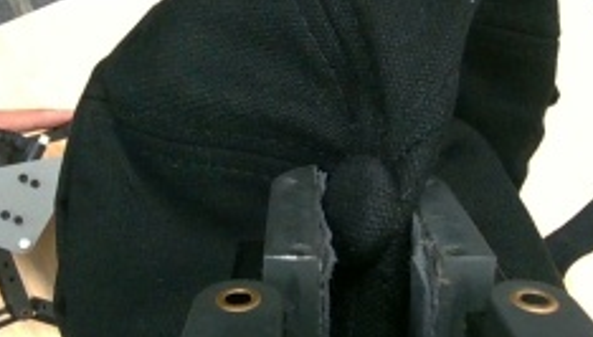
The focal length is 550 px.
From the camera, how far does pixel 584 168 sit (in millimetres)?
449

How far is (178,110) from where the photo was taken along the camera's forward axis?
0.120 metres

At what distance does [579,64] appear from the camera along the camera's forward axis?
19.08 inches

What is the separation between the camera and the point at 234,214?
0.400ft

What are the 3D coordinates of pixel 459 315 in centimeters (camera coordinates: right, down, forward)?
(2.3, 2.1, 7.7)

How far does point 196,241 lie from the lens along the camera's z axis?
12.8 cm

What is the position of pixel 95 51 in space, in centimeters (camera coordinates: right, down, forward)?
(-17.0, -9.9, 47.0)

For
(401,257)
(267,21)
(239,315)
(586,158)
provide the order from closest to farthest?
(239,315) < (401,257) < (267,21) < (586,158)

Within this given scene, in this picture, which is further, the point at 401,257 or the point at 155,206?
the point at 155,206

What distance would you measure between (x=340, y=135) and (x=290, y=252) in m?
0.030

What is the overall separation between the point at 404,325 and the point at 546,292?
0.082 feet

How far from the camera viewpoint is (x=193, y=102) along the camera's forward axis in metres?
0.116

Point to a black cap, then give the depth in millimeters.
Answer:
(318,64), 103 millimeters

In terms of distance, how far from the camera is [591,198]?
0.440 metres

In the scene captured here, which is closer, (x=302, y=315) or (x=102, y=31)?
(x=302, y=315)

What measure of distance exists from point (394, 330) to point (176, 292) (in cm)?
5.6

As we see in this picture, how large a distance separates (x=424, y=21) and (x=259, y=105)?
0.113 ft

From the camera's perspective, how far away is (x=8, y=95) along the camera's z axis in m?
0.450
